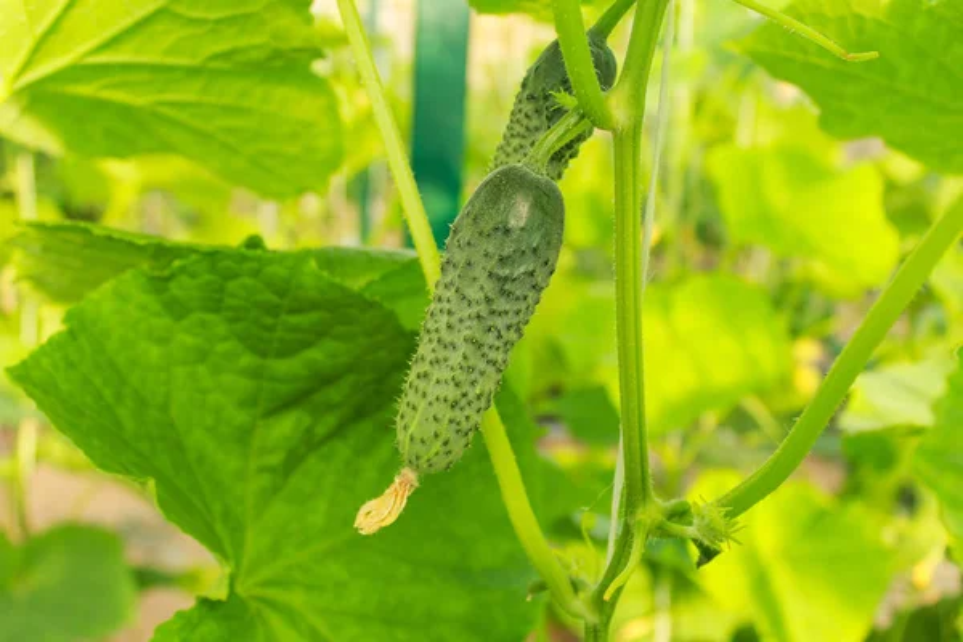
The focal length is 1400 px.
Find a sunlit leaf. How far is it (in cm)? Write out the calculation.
Position in the image: (808, 214)
Opposite edges: (710, 159), (896, 260)
Apparent size = sqrt((896 - 710)^2 + (260 - 159)^2) = 212 px
True size: about 11.2 cm
Distance from the camera = focal length * true size / apparent size = 1400 * 11.2 / 212 = 74.0 cm
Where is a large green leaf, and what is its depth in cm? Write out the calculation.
Position in the image: (281, 448)
Opposite edges: (89, 294), (522, 636)
Apparent size = sqrt((522 - 89)^2 + (636 - 294)^2) = 552 px
True size: about 16.1 cm
Distance from the camera = focal length * true size / apparent size = 1400 * 16.1 / 552 = 40.8 cm
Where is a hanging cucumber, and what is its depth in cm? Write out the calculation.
Position in the image: (474, 325)
Opposite edges: (368, 533), (535, 174)
Apparent size = sqrt((535 - 368)^2 + (533 - 174)^2) = 396 px
True size: about 9.5 cm
Distance from the camera = focal length * true size / apparent size = 1400 * 9.5 / 396 = 33.6 cm
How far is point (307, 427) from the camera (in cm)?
41.0
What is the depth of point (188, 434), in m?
0.400
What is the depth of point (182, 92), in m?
0.473
